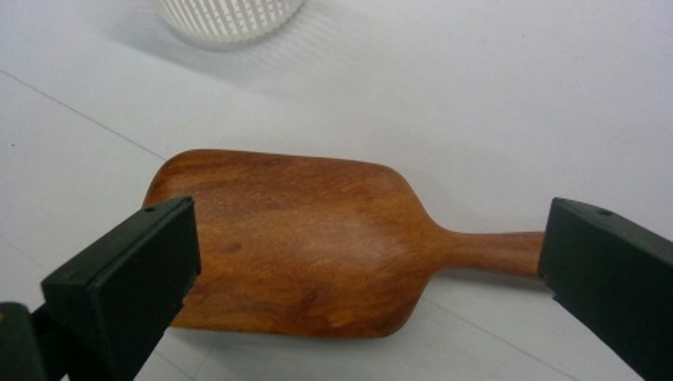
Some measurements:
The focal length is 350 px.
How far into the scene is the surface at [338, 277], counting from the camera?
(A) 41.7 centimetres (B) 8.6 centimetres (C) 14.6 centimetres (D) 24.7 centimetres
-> C
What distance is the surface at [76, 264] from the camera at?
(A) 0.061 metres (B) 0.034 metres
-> A
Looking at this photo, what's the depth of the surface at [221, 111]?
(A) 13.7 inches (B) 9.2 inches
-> B
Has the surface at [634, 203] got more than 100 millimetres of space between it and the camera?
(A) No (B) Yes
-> B
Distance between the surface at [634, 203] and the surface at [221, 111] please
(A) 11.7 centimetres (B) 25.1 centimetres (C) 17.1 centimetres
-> B
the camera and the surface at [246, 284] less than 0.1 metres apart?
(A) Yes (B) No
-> B
